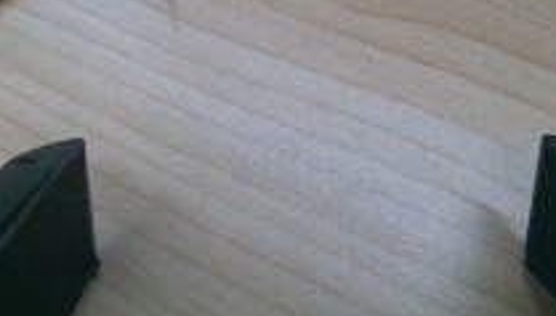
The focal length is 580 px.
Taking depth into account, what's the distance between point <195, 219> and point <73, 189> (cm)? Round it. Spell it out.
Three centimetres
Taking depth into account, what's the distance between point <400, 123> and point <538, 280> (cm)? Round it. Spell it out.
Four centimetres
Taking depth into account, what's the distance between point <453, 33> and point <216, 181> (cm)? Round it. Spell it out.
Six centimetres
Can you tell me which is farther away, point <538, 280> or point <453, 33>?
Point <453, 33>
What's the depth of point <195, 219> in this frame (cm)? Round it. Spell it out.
Eleven centimetres
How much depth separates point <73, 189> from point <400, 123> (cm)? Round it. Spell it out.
Three centimetres
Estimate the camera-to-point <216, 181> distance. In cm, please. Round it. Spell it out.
Eleven centimetres
